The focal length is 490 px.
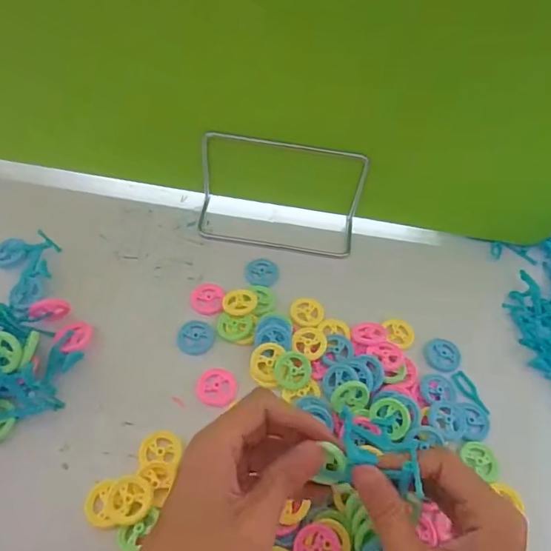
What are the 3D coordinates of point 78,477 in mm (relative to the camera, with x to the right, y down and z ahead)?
(-135, 139, 334)

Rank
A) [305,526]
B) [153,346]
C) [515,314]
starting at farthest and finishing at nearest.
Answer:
[515,314] > [153,346] > [305,526]

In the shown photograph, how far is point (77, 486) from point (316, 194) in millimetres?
331

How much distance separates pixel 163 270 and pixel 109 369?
0.102 metres

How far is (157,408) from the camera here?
369 mm

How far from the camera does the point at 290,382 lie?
0.376 m

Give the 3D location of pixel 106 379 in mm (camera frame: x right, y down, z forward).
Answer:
(-131, 81, 376)

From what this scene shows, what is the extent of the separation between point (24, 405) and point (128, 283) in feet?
0.416

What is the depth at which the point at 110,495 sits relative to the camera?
0.319 metres

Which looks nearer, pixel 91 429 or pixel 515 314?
pixel 91 429

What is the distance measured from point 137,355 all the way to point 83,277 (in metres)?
0.093

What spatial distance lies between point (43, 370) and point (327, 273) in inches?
10.37

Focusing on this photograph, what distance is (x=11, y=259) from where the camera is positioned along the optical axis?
424 millimetres

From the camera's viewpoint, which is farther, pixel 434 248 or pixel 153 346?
pixel 434 248

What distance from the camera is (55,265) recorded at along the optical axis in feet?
1.390

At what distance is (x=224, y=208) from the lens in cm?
49.3

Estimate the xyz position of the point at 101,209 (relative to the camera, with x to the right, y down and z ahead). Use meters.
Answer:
(-0.174, -0.066, 0.484)

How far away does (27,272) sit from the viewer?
0.412m

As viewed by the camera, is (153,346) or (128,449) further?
(153,346)

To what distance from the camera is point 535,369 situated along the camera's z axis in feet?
1.352

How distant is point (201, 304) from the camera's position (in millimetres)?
416

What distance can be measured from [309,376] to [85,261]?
8.83 inches

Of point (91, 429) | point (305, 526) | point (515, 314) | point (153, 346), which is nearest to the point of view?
point (305, 526)
